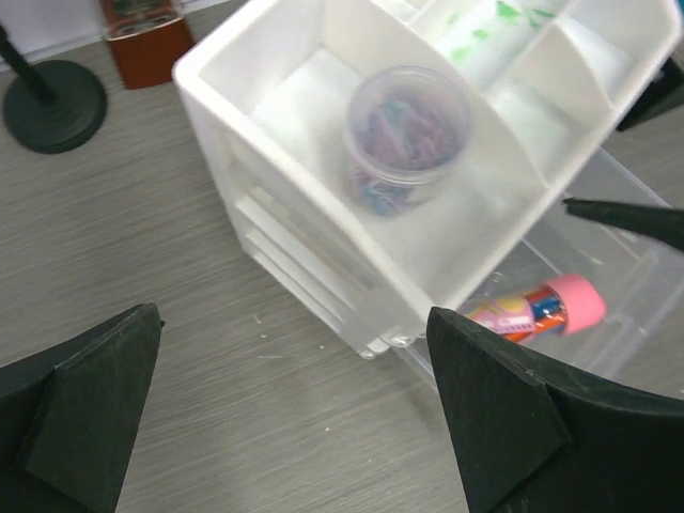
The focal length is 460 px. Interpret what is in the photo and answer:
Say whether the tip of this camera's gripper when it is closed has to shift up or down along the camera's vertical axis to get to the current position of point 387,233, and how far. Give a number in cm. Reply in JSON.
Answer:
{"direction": "up", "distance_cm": 3.1}

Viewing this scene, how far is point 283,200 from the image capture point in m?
0.24

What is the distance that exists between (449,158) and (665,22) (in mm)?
171

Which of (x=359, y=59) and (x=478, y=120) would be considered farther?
(x=359, y=59)

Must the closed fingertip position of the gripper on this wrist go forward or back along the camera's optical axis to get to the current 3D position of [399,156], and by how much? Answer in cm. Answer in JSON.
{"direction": "forward", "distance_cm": 6.9}

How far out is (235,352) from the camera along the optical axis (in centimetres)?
42.6

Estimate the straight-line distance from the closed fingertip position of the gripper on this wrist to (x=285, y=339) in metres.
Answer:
0.29

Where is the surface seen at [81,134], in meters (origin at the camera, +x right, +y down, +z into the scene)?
(-0.274, -0.129, 0.462)

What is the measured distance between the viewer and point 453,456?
0.42 meters

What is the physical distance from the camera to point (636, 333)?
0.47 meters

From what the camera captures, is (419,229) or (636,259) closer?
(419,229)

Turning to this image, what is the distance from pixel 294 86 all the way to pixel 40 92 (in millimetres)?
334

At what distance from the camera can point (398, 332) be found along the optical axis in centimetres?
27.2

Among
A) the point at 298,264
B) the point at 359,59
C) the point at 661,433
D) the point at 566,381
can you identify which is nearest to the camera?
the point at 661,433

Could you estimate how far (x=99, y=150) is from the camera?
0.47 m

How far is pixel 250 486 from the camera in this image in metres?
0.40

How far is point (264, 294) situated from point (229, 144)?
22.7 cm

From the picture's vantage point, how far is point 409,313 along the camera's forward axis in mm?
222

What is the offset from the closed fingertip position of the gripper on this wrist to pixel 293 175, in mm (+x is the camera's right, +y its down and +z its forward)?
(-4, -53, 46)

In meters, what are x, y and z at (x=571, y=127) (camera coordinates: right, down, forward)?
(0.133, -0.075, 0.281)

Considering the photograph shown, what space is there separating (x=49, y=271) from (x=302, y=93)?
1.079 feet

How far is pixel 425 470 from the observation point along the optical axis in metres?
0.41

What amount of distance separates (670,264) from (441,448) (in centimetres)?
29.5

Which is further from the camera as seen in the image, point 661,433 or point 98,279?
point 98,279

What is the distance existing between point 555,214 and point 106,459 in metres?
0.48

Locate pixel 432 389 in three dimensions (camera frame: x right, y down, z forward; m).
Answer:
(0.082, 0.122, 0.434)

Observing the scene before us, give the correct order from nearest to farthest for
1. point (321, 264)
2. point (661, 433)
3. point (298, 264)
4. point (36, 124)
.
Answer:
point (661, 433), point (321, 264), point (298, 264), point (36, 124)
